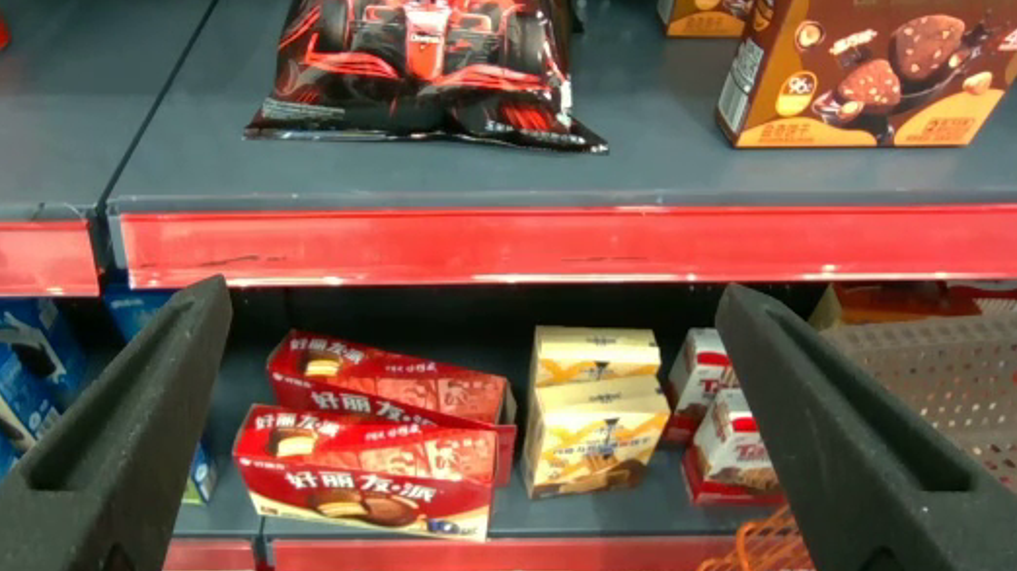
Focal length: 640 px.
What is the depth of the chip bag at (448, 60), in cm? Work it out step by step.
Real size ≈ 16.5 cm
Edge pixels: (279, 60), (567, 60)
Size in the image = 567 - 279 = 288 px
Distance from the camera = focal length × real size / size in the image = 640 × 16.5 / 288 = 36.7 cm
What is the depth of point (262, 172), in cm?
36.5
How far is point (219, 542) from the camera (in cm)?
65.7
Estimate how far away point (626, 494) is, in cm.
71.2
